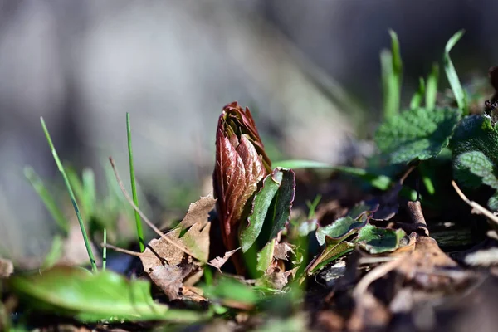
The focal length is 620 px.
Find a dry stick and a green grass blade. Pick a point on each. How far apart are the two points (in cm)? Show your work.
Dry stick: at (142, 213), depth ~ 24.1 cm
Green grass blade: at (71, 197), depth ~ 27.7 cm
Offset in the image plane ~ 3.8 cm
Depth offset = 27.7 - 24.1 = 3.6 cm
Straight-line distance = sqrt(offset in the image plane**2 + depth offset**2) = sqrt(3.8**2 + 3.6**2) = 5.2 cm
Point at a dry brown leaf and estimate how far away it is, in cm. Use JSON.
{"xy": [179, 252], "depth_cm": 26.2}
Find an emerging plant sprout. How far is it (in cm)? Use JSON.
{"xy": [236, 169], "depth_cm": 25.5}
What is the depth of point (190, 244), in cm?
26.4
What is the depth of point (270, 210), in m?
0.260
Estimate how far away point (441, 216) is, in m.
0.287
